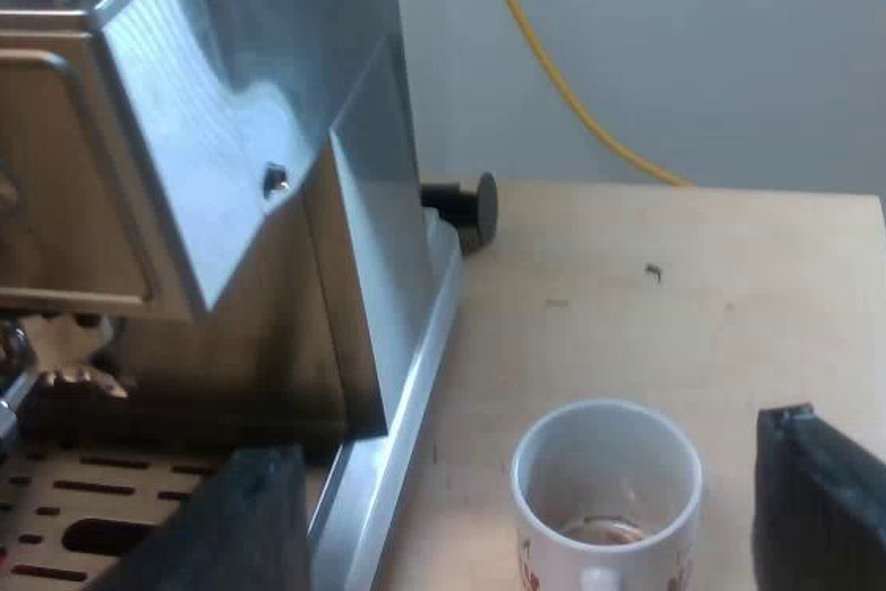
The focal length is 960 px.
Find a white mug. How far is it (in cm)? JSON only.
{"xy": [608, 429], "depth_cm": 45.8}
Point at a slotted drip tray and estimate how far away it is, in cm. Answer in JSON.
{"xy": [86, 508], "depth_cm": 46.9}
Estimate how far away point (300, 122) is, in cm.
37.3
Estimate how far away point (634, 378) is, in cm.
60.2
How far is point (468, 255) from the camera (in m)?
0.708
